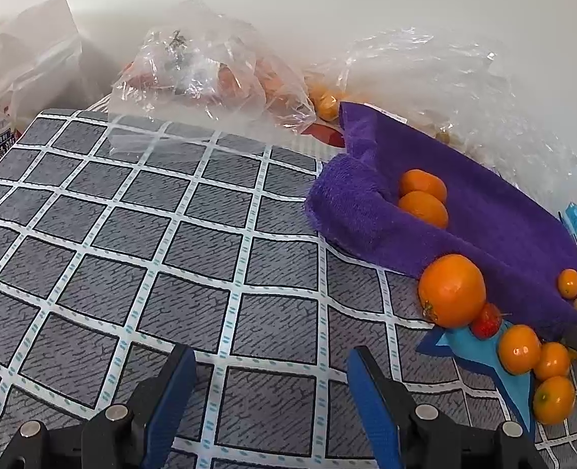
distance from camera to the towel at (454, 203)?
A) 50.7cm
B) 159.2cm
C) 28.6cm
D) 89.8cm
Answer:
C)
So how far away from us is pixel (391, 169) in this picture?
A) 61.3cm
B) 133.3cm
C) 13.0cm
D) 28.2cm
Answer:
D)
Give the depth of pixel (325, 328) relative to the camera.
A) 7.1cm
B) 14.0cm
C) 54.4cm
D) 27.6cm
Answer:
B)
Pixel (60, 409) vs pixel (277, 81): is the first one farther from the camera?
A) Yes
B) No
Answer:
B)
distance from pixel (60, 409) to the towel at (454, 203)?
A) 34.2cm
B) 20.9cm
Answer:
A)
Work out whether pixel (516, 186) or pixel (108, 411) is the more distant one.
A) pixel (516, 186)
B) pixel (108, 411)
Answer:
A)
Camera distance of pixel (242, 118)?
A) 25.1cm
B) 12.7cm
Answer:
A)
